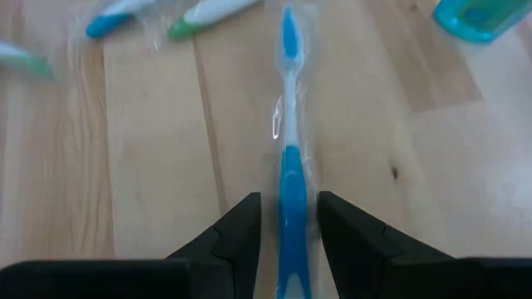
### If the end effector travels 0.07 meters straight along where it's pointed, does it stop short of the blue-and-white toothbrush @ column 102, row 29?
No

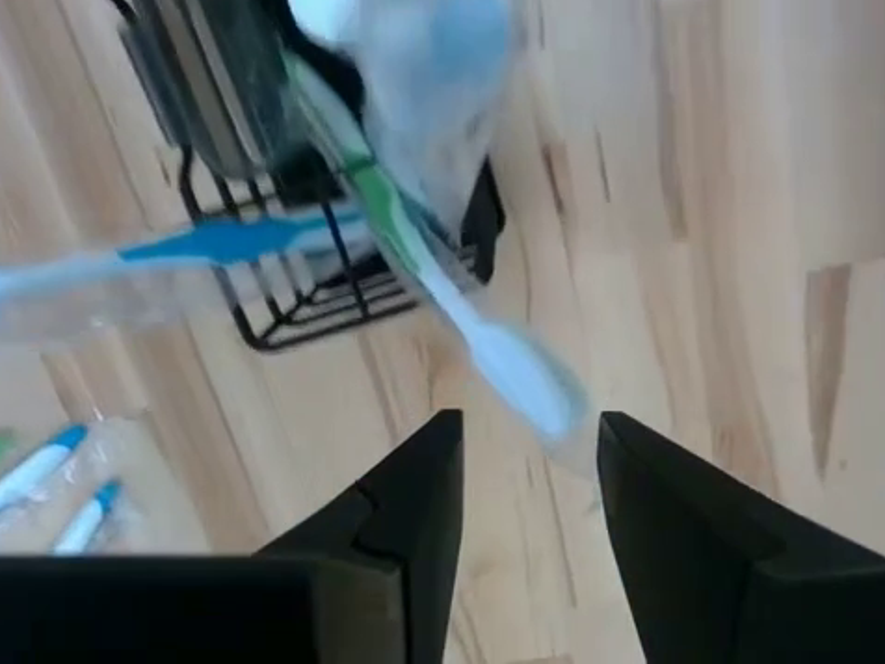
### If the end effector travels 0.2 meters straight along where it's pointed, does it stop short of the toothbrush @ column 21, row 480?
No

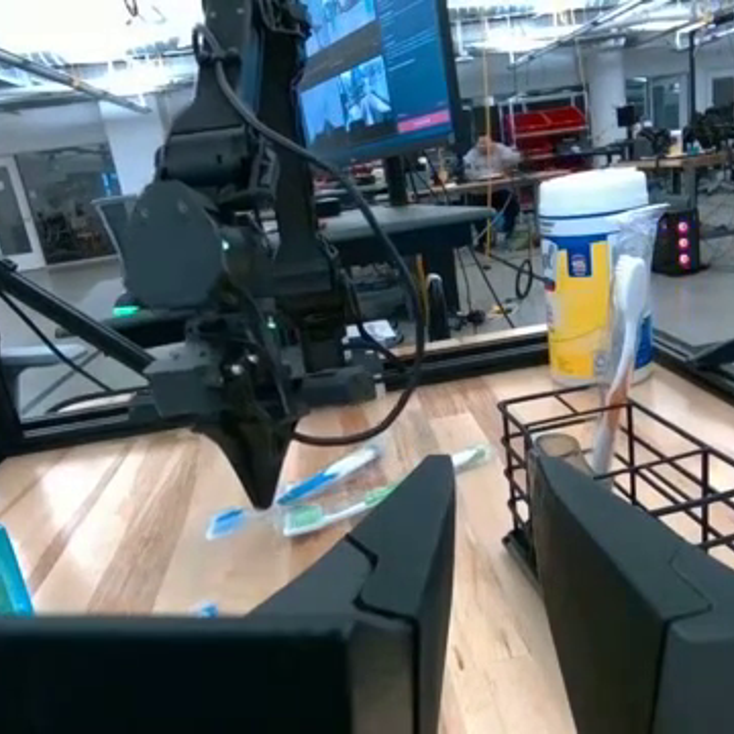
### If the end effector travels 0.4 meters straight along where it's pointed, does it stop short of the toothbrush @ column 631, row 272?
No

